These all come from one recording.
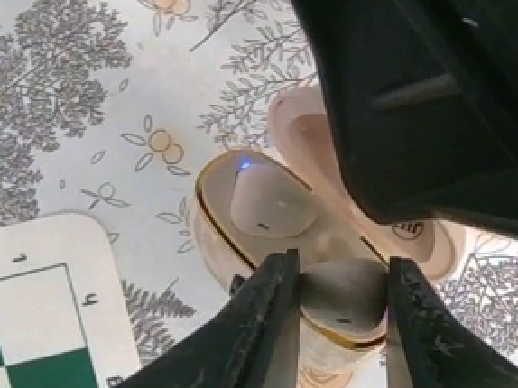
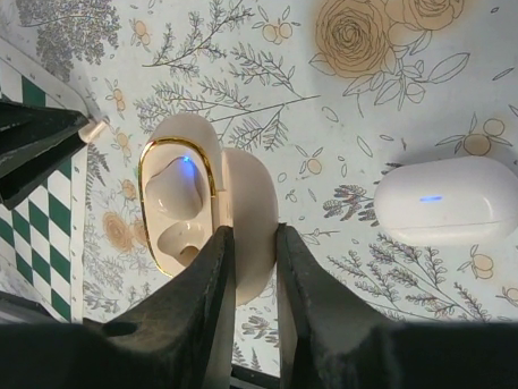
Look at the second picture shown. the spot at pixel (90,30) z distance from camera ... 13.8 inches
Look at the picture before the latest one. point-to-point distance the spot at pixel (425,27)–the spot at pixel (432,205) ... 2.1 inches
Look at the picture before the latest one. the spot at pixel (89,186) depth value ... 13.6 inches
